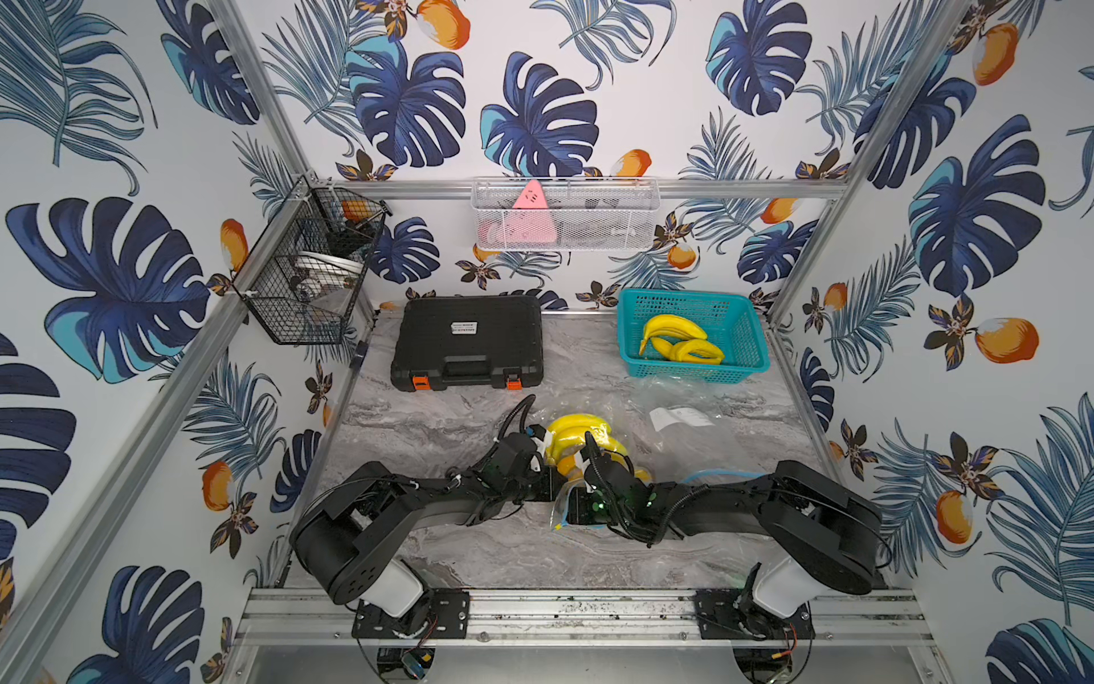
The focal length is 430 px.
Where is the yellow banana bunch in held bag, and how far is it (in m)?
(669, 325), 1.107 m
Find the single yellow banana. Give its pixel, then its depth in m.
(693, 350), 1.054 m
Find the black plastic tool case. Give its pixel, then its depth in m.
(473, 343), 1.082 m
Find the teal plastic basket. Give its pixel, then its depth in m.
(730, 322), 1.169 m
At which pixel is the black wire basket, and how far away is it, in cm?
(324, 253), 82.4 cm
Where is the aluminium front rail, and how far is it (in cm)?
(499, 619), 77.2 cm
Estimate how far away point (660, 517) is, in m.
0.63
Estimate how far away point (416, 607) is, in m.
0.65
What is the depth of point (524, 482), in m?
0.77
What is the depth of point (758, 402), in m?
1.06
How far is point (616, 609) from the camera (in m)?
0.77
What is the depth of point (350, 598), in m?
0.45
